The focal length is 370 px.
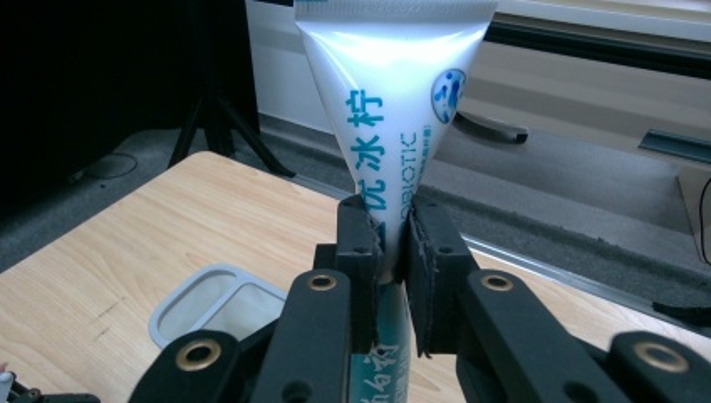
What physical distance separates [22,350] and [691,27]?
4.399ft

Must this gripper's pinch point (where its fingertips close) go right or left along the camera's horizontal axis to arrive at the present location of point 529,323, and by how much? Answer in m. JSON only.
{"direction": "right", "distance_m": 0.020}

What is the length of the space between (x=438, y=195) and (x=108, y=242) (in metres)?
1.211

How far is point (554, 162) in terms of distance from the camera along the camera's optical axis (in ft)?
5.508

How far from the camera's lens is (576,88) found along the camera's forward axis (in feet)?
3.738

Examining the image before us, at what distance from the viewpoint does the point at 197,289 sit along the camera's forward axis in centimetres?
29.3

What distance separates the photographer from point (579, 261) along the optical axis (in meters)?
1.238

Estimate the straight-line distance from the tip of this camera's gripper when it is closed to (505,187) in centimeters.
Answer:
154.5

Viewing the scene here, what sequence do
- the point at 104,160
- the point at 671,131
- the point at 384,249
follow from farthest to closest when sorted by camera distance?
the point at 104,160
the point at 671,131
the point at 384,249

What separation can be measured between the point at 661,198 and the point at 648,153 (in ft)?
1.650

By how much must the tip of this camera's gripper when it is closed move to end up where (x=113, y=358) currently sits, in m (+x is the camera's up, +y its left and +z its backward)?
(-0.145, 0.241, -0.235)

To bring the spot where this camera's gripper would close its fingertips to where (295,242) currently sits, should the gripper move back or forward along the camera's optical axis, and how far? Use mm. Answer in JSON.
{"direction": "forward", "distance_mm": 357}

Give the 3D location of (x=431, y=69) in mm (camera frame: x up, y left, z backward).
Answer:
(28, -16, -78)

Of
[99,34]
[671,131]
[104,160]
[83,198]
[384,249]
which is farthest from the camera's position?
[104,160]

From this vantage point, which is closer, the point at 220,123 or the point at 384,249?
the point at 384,249

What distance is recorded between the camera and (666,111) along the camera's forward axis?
1.063 m

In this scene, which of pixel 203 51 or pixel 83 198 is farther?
pixel 83 198

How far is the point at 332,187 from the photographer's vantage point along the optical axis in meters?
1.503

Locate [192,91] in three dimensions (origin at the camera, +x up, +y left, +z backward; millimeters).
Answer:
(460, 684, -1524)

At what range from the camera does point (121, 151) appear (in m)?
1.687

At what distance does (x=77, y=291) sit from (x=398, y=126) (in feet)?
1.538

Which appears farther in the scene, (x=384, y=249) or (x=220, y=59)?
(x=220, y=59)

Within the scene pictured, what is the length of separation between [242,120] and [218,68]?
0.702 ft

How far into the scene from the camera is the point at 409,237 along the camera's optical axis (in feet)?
0.301

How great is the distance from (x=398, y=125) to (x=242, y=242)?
42.1cm

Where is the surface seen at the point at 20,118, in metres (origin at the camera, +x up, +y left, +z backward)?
(0.275, 1.108, -1.202)

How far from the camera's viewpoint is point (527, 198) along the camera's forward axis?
147.2 cm
